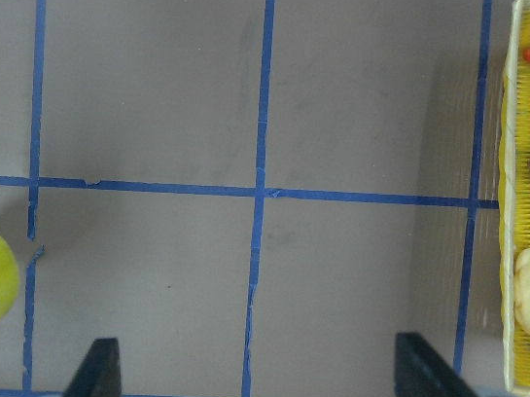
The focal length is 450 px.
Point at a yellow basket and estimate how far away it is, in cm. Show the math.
Location: (513, 192)
Edges: (514, 2), (514, 392)
Span in the image = 392 - 2 = 390 px
Real span ≈ 37.6 cm
Depth = focal length × real span / span in the image = 450 × 37.6 / 390 = 43.4 cm
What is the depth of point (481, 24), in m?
0.48
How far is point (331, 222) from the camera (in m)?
0.49
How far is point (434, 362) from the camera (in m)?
0.12
